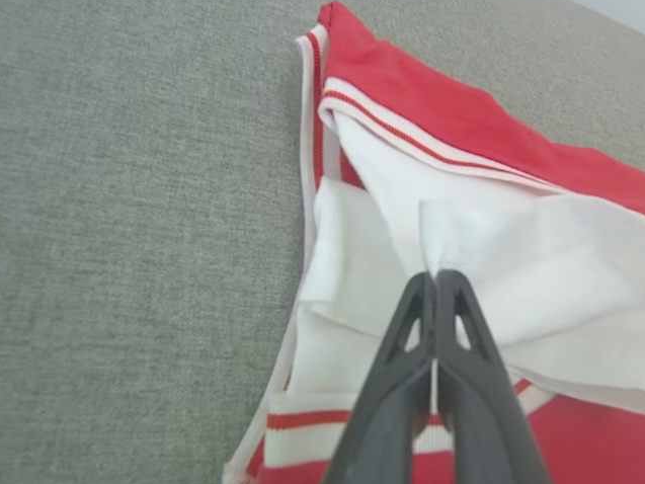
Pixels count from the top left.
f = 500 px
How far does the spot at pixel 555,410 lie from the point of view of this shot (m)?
0.155
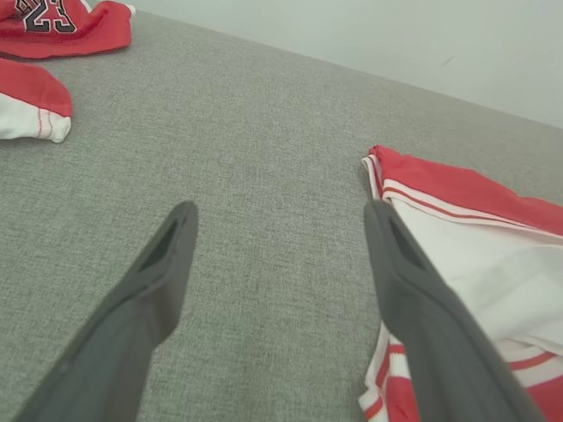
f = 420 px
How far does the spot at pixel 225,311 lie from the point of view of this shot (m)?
0.181
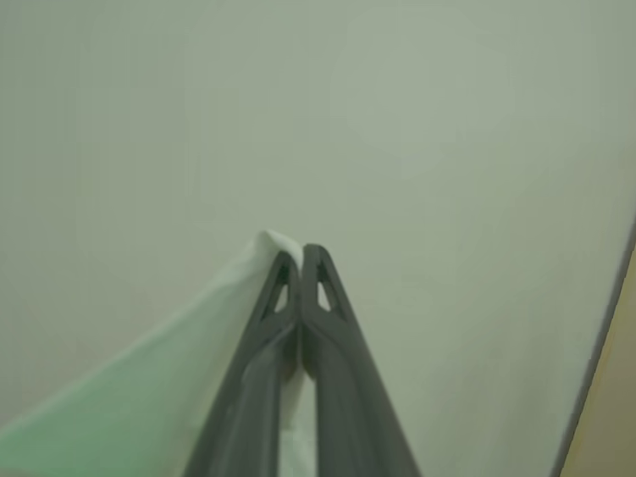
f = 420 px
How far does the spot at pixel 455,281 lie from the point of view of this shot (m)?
0.543
